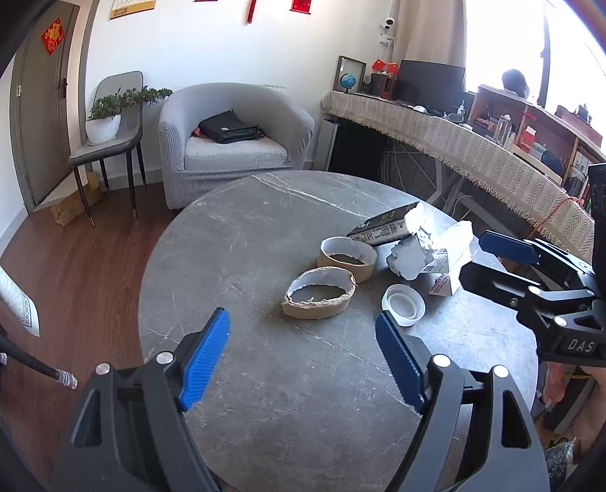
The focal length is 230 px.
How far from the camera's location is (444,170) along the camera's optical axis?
989 millimetres

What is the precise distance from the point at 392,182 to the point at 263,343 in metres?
1.737

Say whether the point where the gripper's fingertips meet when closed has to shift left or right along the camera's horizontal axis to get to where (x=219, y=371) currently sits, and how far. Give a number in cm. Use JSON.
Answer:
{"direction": "left", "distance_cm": 5.1}

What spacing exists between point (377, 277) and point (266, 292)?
0.352 feet

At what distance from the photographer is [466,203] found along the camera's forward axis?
0.949 meters

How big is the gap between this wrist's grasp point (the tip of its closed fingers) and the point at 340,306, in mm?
51

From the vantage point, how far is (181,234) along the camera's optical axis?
0.719ft

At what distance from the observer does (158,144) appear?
1192 mm

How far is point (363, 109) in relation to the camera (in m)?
1.158

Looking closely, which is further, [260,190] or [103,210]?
[103,210]

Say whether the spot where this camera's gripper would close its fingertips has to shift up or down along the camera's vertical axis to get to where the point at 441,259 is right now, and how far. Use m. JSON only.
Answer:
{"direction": "up", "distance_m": 0.027}

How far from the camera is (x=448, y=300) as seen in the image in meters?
0.205

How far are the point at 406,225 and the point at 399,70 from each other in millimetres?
1807

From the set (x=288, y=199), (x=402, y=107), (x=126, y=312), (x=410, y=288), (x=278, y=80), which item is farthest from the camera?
(x=278, y=80)

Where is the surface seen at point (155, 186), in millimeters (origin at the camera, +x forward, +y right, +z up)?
(1324, -996, 444)

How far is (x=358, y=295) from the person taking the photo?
196 millimetres

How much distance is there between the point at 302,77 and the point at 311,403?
1734 millimetres

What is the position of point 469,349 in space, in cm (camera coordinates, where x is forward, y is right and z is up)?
(15.8, 15.5, -9.1)

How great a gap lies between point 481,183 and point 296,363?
898mm

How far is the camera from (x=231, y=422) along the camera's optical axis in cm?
10.2

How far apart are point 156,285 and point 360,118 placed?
140.9 centimetres

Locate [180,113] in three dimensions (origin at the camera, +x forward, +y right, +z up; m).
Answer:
(0.780, -0.524, 0.595)

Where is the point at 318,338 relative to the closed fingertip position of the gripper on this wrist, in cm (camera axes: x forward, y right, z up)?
(2.7, 1.3, -2.8)

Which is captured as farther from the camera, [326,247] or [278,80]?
[278,80]

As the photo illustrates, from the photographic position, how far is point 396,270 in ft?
0.696

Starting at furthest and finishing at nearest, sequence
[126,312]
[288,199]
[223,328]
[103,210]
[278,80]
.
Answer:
1. [278,80]
2. [103,210]
3. [126,312]
4. [288,199]
5. [223,328]

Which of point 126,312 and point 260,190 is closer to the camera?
point 260,190
